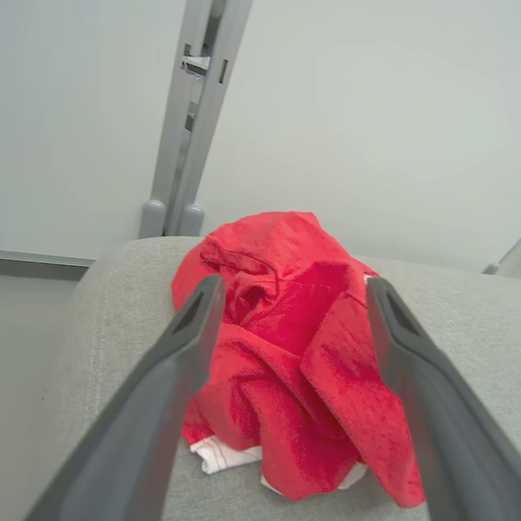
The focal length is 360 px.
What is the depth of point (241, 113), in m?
0.60
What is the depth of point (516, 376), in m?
0.42
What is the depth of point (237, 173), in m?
0.67
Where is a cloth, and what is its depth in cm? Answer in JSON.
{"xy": [297, 399], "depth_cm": 23.7}
